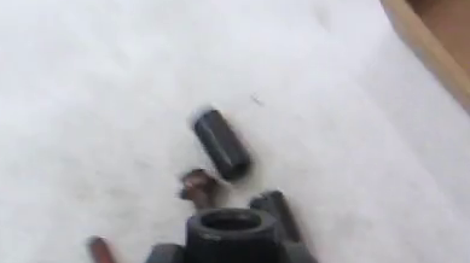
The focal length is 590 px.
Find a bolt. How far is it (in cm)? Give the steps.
Location: (199, 185)
Edge pixels: (183, 188), (218, 190)
Size in pixels = √((218 − 183)² + (190 − 188)²) = 35 px
True size ≈ 1.5 cm
Depth = focal length × true size ÷ size in pixels = 590 × 1.5 ÷ 35 = 25.3 cm
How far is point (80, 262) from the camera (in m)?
0.27
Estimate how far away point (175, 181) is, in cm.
26.5
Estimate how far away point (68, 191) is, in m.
0.28
